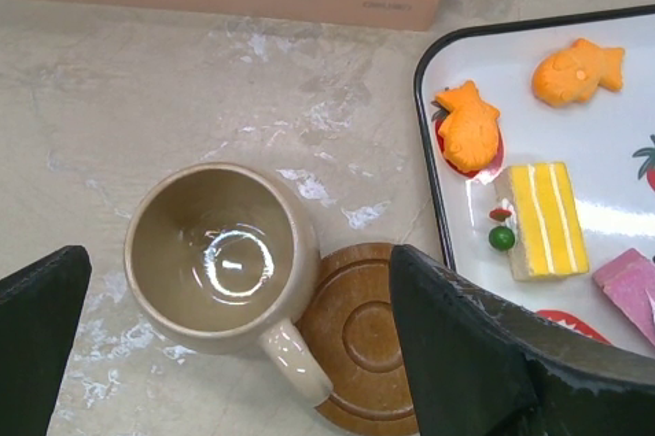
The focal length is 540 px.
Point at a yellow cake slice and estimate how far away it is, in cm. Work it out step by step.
Position in the image: (548, 251)
Endpoints: (530, 165), (552, 275)
Size in pixels = √((552 - 530)² + (275 - 165)²) = 112 px
True size ≈ 6.3 cm
Depth = focal length × true size / size in pixels = 540 × 6.3 / 112 = 30.4 cm
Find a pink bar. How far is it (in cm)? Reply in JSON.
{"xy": [626, 279], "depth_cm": 29.4}
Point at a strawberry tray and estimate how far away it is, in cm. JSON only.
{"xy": [626, 143], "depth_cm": 33.3}
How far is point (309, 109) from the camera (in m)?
0.364
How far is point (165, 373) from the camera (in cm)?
32.5
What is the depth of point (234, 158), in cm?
36.0
